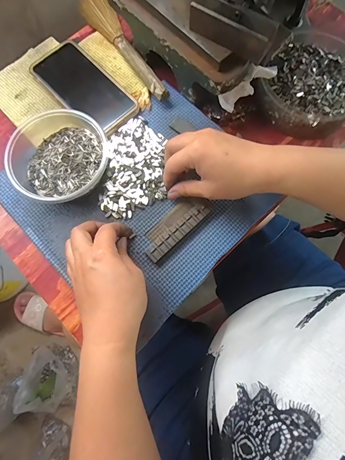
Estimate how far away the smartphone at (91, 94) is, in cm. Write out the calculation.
Opposite edges: (48, 53), (120, 125)
Actual size across the view: about 13.8 cm
Size in pixels = sqrt((120 - 48)^2 + (125 - 53)^2) = 102 px
Focal length: about 280 px
Distance = focal length * actual size / size in pixels = 280 * 13.8 / 102 = 37.9 cm
